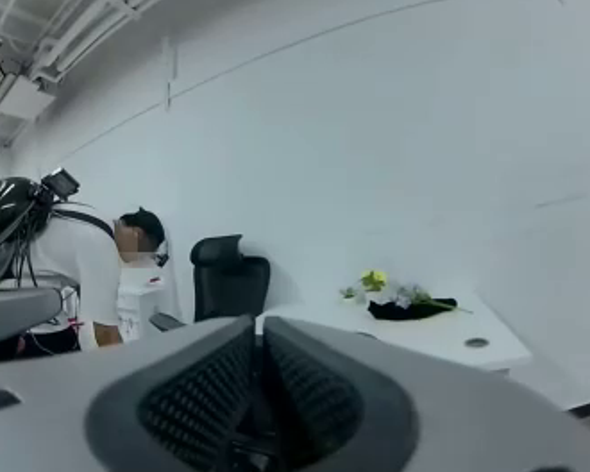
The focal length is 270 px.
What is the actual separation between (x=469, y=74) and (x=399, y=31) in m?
0.415

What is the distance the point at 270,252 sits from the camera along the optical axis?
55.63 inches

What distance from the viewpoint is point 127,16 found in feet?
4.243

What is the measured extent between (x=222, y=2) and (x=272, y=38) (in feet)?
2.182

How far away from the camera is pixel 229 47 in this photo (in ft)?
4.732

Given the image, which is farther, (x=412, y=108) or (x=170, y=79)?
(x=170, y=79)

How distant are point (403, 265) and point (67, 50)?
3100 mm

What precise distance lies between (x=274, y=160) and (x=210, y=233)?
0.584 metres

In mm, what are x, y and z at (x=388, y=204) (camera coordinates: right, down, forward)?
(424, -131, 1190)

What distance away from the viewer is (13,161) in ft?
10.296

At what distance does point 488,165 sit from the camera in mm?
1024

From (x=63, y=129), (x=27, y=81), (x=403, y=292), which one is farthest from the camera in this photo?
(x=63, y=129)

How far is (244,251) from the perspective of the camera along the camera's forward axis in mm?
1472

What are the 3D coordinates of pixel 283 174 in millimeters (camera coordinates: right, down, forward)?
(-57, -316, 1358)

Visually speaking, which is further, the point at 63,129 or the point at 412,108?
the point at 63,129

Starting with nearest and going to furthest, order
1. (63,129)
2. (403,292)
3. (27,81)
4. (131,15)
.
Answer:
1. (403,292)
2. (131,15)
3. (27,81)
4. (63,129)

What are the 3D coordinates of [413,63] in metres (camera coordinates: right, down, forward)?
(0.602, -0.801, 1.084)

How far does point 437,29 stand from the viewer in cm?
102.1

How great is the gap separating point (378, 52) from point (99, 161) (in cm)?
239.5

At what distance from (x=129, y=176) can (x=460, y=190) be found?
2.153 m

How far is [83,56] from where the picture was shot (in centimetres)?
157.9

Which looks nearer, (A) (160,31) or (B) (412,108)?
(B) (412,108)

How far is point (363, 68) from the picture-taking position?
117.0 centimetres
